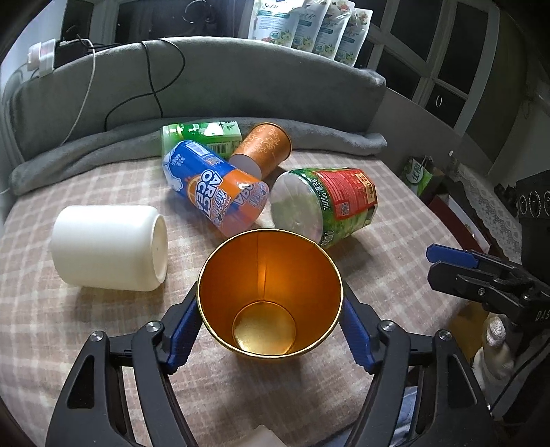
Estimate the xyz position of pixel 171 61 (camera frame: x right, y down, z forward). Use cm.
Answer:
(-15.7, -26.5, 22.8)

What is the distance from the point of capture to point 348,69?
338mm

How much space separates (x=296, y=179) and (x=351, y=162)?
29.6 cm

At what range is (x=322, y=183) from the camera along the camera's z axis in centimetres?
17.7

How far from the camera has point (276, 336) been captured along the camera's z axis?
14.7 centimetres

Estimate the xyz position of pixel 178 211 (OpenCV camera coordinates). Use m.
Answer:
(-0.112, -0.021, 0.239)

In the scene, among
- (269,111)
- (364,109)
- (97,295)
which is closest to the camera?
(97,295)

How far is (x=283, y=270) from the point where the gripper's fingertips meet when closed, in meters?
0.01

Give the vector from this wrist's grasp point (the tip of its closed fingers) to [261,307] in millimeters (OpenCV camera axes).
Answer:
(-8, 26, 28)

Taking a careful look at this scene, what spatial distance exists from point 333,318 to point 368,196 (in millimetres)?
159

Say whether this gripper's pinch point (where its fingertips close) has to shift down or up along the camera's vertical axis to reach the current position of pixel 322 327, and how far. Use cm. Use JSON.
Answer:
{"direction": "down", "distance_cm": 1.8}

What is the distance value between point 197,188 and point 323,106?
0.35 m

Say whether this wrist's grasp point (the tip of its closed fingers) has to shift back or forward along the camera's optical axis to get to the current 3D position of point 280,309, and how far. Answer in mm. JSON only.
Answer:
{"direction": "forward", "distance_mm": 28}

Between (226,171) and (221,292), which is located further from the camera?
(226,171)

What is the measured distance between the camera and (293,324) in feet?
0.50

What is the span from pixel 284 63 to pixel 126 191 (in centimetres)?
33.9

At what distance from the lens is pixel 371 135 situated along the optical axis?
45.5 centimetres

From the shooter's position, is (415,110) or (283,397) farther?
(415,110)

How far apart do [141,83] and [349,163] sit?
0.43 meters

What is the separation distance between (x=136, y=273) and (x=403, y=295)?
0.904 feet

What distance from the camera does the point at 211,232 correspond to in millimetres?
228

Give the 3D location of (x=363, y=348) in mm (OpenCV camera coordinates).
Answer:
(36, 47, 68)

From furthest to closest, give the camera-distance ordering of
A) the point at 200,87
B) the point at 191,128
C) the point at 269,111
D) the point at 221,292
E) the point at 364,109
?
1. the point at 364,109
2. the point at 269,111
3. the point at 200,87
4. the point at 191,128
5. the point at 221,292

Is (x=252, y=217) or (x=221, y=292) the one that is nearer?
(x=221, y=292)

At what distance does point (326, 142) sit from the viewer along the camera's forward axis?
0.40 metres

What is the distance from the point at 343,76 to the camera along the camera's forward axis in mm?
345

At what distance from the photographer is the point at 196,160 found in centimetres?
20.8
